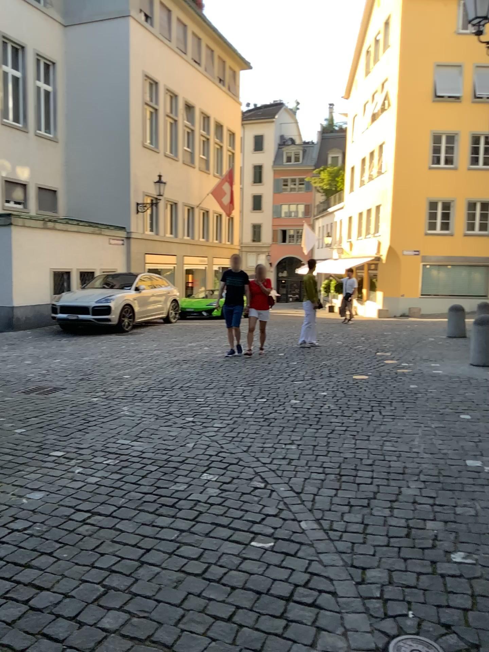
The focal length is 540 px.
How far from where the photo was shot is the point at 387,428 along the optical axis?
14.6ft

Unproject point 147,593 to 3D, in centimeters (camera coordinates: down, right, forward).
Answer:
(109, -38, 214)

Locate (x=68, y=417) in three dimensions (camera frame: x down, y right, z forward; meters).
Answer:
(0.88, -1.55, 4.80)

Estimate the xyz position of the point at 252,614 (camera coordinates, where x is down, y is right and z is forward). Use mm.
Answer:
(1122, 33, 2055)

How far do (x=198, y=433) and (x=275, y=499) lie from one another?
4.63 ft

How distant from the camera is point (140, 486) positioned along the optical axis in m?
3.25

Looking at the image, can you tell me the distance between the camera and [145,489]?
10.5 feet

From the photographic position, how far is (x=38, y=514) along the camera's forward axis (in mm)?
2830

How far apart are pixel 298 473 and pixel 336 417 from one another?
1362mm

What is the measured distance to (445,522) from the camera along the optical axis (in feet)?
9.15

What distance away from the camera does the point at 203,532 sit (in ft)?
8.80

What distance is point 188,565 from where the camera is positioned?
2361 mm

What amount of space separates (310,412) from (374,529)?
7.38ft

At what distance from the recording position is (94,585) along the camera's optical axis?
2186mm

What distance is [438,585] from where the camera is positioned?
2.23 metres

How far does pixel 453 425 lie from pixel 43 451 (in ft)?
10.6
